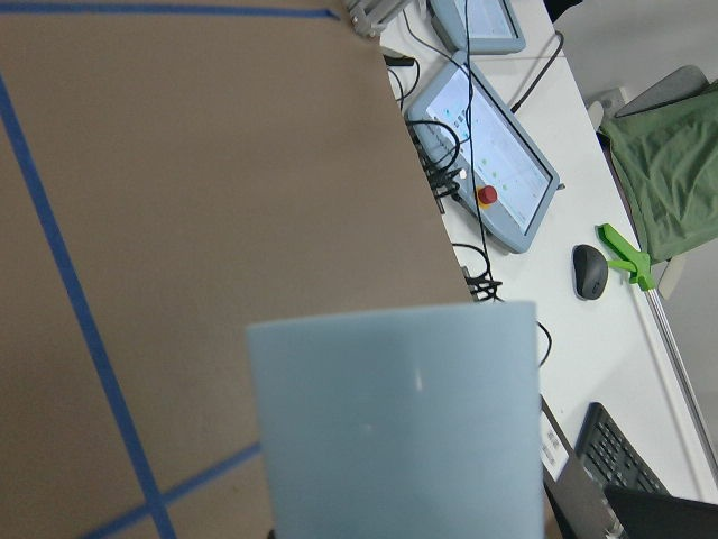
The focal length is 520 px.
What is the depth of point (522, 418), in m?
0.112
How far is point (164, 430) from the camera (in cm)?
38.7
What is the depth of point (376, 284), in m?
0.540
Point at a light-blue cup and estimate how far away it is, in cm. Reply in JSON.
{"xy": [399, 414], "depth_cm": 10.0}
